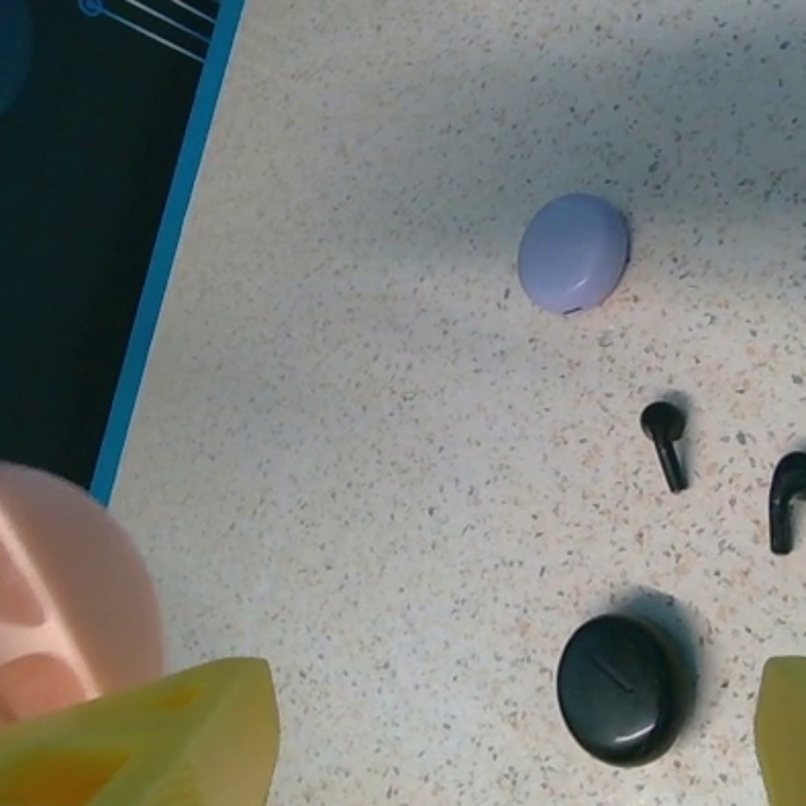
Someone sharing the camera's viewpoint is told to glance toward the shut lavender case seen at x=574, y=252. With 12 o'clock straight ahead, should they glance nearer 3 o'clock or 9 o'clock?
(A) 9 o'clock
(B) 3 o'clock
B
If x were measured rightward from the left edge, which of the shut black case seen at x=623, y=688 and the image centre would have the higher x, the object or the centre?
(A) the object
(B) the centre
A
